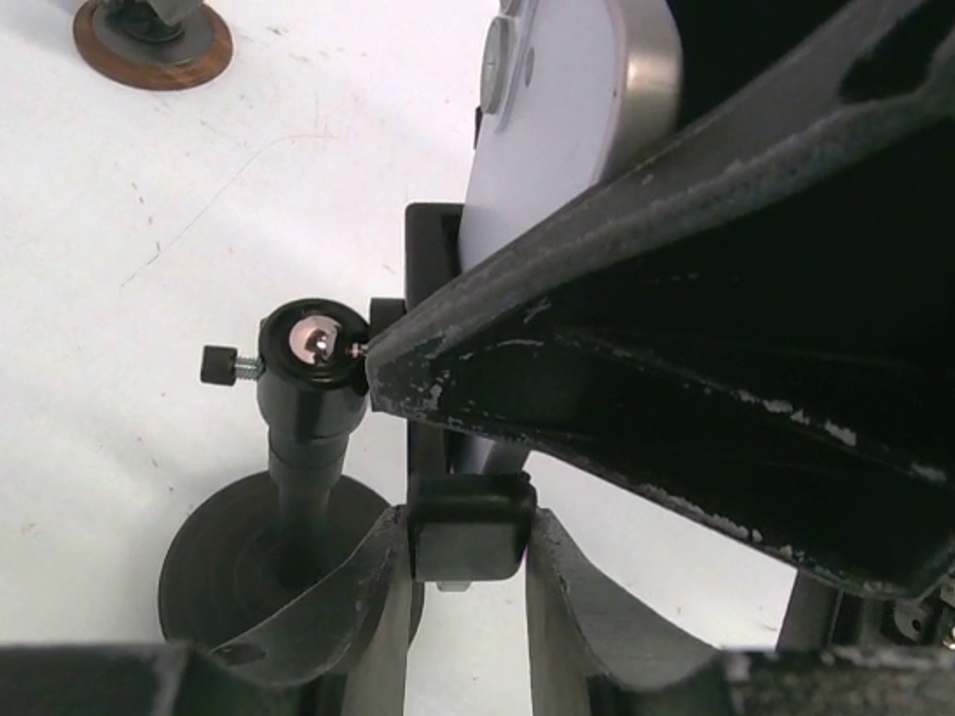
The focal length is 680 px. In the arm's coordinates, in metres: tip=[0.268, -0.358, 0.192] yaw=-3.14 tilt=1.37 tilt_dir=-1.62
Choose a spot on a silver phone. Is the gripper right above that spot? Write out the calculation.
Silver phone: pixel (580, 74)
Where the gripper would land: (470, 505)
Error right in the image ≈ -0.007 m (as if seen from straight overhead; perspective puts the point's pixel right of the landing spot)
Error up in the image ≈ 0.019 m
Image right, in the arm's axes = (cos(yaw), sin(yaw)) = (cos(-3.14), sin(-3.14)) = (-1.000, -0.002)
Image up, in the arm's axes = (-sin(yaw), cos(yaw)) = (0.002, -1.000)
Move = error right × image right + error up × image up = -0.007 × (-1.000, -0.002) + 0.019 × (0.002, -1.000) = (0.007, -0.019) m
New position = tip + move = (0.268, -0.358) + (0.007, -0.019) = (0.275, -0.377) m
Distance to move = √(0.007² + (-0.019)²) = 0.02025 m
Lined up (within 0.02 m)? 0.02025 ≥ 0.02, so no
